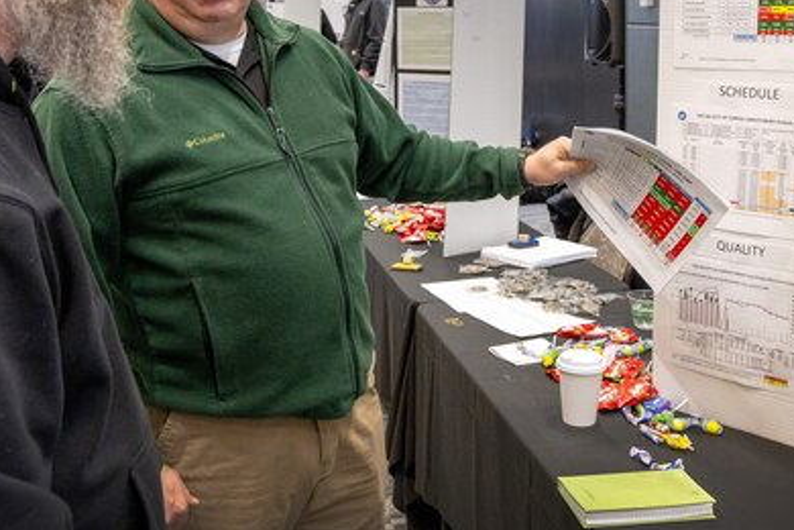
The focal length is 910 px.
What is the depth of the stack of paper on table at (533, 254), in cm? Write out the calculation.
Opposite edges: (490, 263), (590, 246)
Physical size ~ 28.8 cm
Size in pixels = sqrt((590 - 490)**2 + (263 - 246)**2) = 101 px
Distance = focal length * physical size / size in pixels = 910 * 28.8 / 101 = 259.5 cm
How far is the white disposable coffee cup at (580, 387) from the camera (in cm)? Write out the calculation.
Opposite edges: (584, 347), (572, 427)
Physical size ~ 13.5 cm
Size in pixels = sqrt((584 - 572)**2 + (427 - 347)**2) = 81 px
Distance = focal length * physical size / size in pixels = 910 * 13.5 / 81 = 151.7 cm
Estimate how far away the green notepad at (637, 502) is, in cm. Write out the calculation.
Opposite edges: (566, 503), (709, 493)
Physical size ~ 20.1 cm
Size in pixels = sqrt((709 - 566)**2 + (503 - 493)**2) = 143 px
Distance = focal length * physical size / size in pixels = 910 * 20.1 / 143 = 127.9 cm
